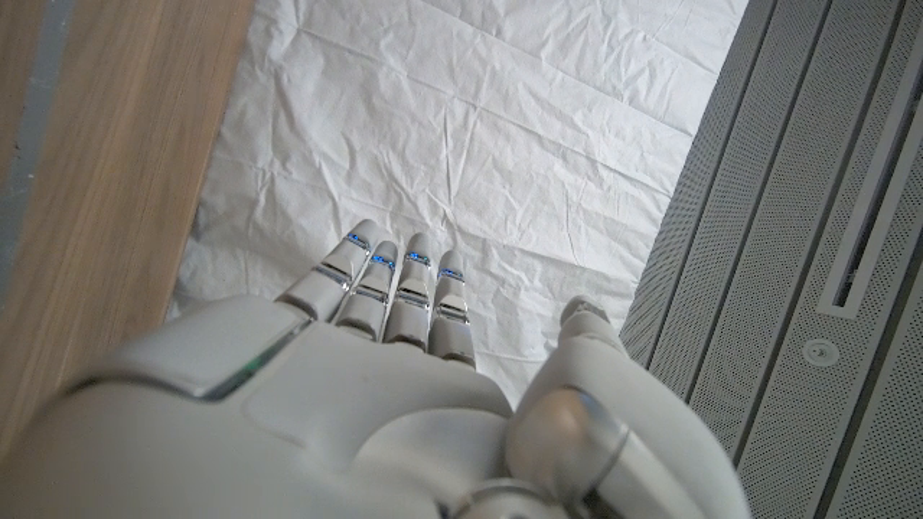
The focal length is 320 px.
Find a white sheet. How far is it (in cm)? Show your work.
Pixel: (485, 121)
Edges: (230, 99), (663, 210)
Span in pixels = √((663 − 230)² + (210 − 99)²) = 447 px
Real span ≈ 82.1 cm
Depth = focal length × real span ÷ span in pixels = 320 × 82.1 ÷ 447 = 58.8 cm
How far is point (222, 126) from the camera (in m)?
0.467
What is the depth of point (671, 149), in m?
0.677
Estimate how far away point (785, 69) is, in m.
1.213
